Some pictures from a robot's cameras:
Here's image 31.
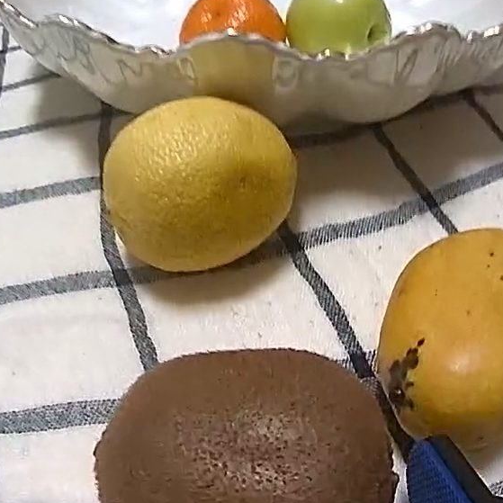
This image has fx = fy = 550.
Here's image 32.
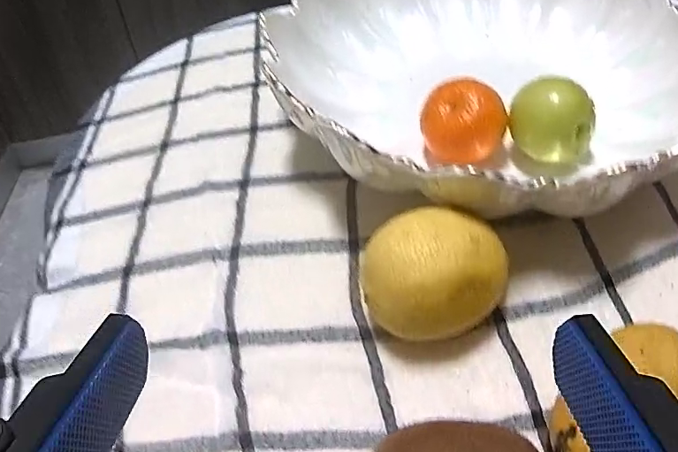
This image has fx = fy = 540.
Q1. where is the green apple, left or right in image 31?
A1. right

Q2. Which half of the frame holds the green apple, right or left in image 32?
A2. right

